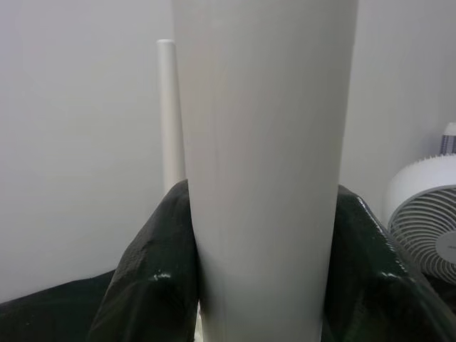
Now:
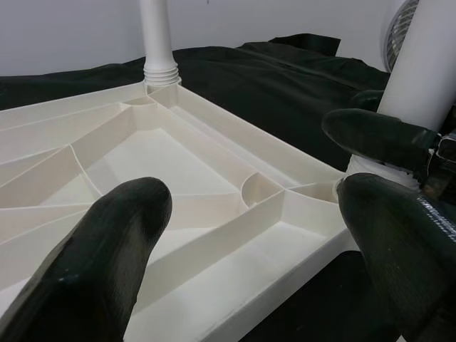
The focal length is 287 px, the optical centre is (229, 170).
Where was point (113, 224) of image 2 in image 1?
on the gripper
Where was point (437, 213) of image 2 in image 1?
on the gripper
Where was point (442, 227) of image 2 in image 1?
on the gripper
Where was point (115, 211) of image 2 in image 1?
on the gripper
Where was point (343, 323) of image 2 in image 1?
out of view
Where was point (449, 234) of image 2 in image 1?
on the gripper
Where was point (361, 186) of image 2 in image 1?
on the gripper
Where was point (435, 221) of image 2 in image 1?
on the gripper
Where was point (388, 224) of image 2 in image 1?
on the gripper
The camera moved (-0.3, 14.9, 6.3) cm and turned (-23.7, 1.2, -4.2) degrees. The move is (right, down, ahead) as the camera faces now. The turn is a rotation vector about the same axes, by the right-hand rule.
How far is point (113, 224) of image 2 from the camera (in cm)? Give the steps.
Same point in image 1: it moves with the camera, so can't triangulate
Estimated depth ≈ 6.6 cm
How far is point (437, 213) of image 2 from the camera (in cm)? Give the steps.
Same point in image 1: it moves with the camera, so can't triangulate
Estimated depth ≈ 6.5 cm
